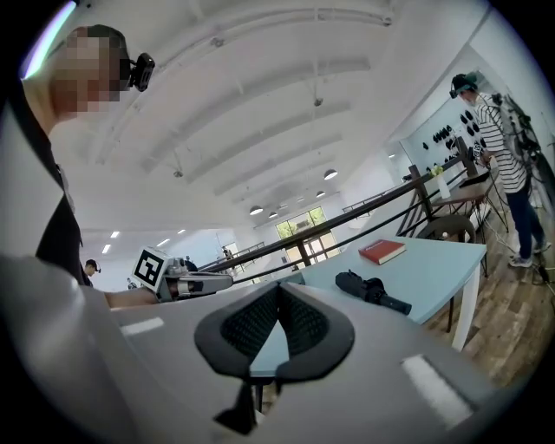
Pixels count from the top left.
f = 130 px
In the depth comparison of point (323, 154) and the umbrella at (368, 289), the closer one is the umbrella at (368, 289).
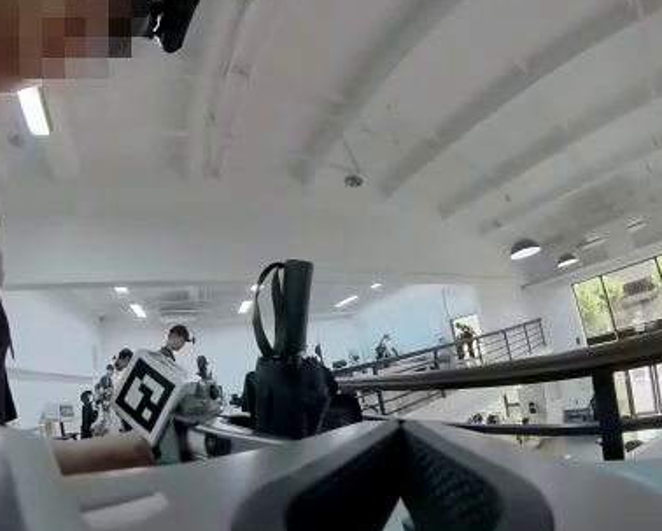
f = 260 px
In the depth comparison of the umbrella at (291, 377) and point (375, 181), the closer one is the umbrella at (291, 377).
